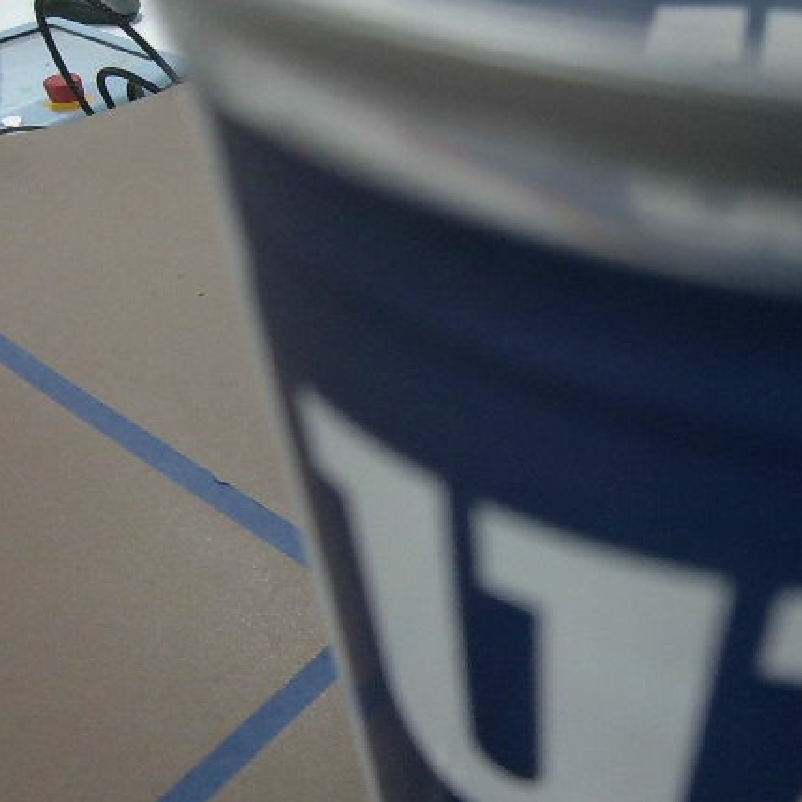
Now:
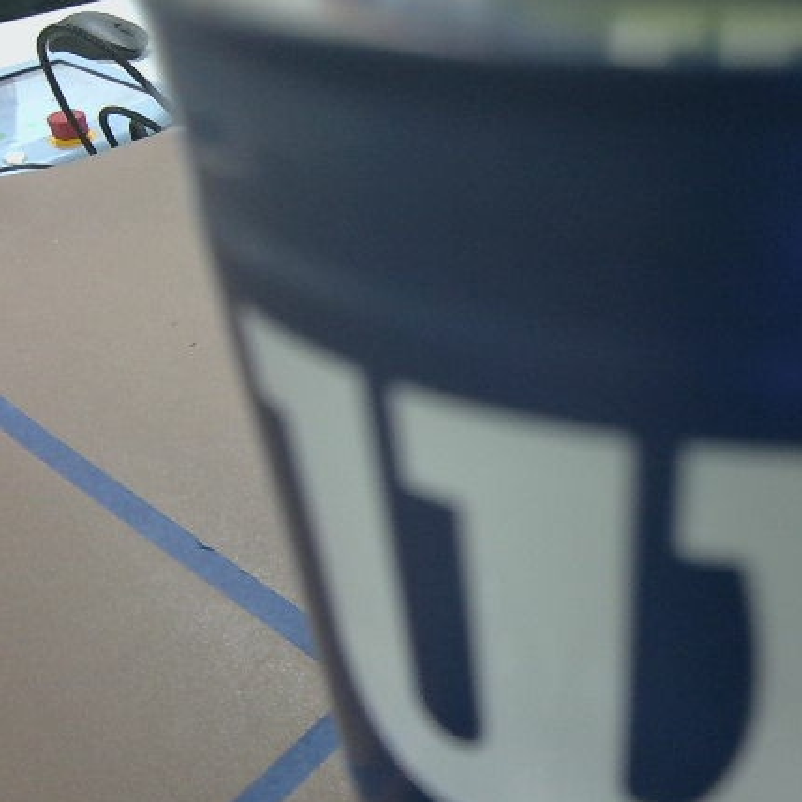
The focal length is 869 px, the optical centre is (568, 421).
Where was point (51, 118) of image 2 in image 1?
[47, 82]
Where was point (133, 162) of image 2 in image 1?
[135, 123]
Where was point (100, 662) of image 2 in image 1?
[123, 587]
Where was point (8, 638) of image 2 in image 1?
[33, 565]
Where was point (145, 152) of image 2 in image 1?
[145, 113]
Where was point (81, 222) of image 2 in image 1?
[86, 178]
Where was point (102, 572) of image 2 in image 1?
[121, 505]
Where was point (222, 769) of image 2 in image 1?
[243, 682]
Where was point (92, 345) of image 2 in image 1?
[102, 295]
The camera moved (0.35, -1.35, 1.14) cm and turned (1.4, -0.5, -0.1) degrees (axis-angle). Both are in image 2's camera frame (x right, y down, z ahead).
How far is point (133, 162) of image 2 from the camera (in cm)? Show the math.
Match in image 1: (135, 123)
Lens distortion: small
Corrected for the turn = (135, 123) rotated by (-1.4, 0.5, 0.1) degrees = (148, 147)
Disparity in x = 148 - 133 = 15 px
Pixels from centre = 148 - 568 = -420 px
Depth = (focal length * move right - pixels from centre * move ahead) / disparity = (869 * 0.35 - (-420) * 1.14) / 15 = (304.15 - (-478.8)) / 15 = 782.95 / 15 = 52.2 cm
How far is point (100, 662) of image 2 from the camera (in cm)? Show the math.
Match in image 1: (123, 587)
Lens distortion: small
Corrected for the turn = (123, 587) rotated by (-1.4, 0.5, 0.1) degrees = (130, 608)
Disparity in y = 608 - 662 = -54 px
Pixels from centre = 608 - 421 = 187 px
Depth = (focal length * move down - pixels from centre * move ahead) / disparity = (869 * (-1.35) - 187 * 1.14) / (-54) = (-1173.15 - 213.18) / (-54) = -1386.33 / (-54) = 25.7 cm
